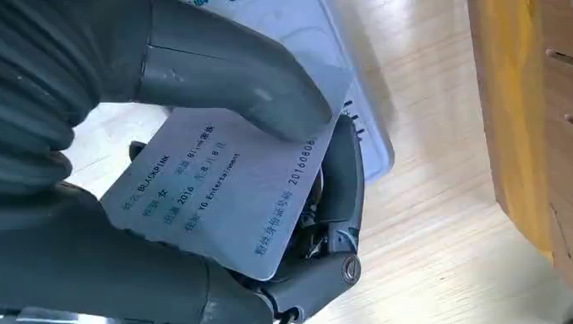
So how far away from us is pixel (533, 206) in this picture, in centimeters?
19.8 cm
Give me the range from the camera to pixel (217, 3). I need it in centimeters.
15.7 cm
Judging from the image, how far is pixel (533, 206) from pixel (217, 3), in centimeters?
19.9 cm
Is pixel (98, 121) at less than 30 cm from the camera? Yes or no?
Yes
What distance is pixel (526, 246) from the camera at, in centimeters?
28.1 cm
